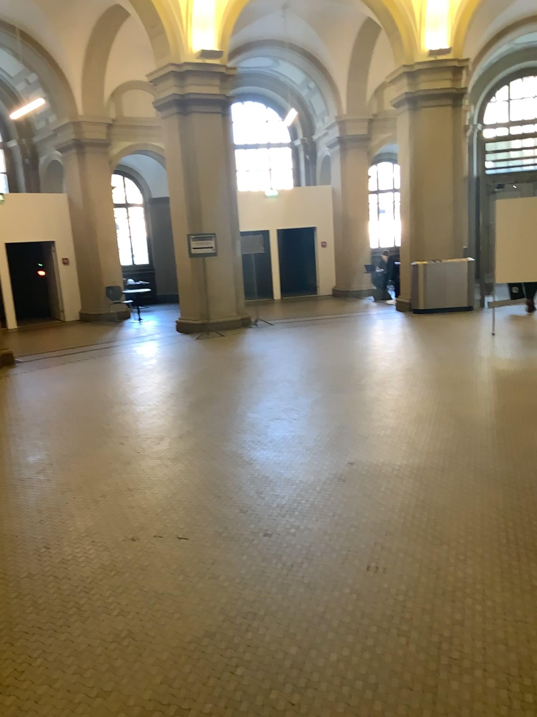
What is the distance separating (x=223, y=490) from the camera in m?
3.79

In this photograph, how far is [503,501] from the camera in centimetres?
337

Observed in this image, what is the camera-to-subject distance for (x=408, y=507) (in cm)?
339

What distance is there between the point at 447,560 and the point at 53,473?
109 inches

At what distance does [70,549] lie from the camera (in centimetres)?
313

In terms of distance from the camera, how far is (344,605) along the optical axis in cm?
252

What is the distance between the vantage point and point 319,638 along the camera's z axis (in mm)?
2324

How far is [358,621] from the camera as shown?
7.89 feet

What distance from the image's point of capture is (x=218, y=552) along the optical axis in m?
3.02

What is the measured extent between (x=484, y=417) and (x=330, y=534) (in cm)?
224

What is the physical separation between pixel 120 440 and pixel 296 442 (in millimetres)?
1463

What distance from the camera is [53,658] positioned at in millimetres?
2299

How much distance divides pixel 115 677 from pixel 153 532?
43.6 inches

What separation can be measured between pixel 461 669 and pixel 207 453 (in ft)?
8.68

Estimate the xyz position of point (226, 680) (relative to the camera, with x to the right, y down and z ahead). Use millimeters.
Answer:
(-147, 1186, 2137)

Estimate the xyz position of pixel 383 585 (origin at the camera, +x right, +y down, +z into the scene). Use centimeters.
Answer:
(52, 104, 264)

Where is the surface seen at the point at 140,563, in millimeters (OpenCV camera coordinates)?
(-632, 1051, 2943)
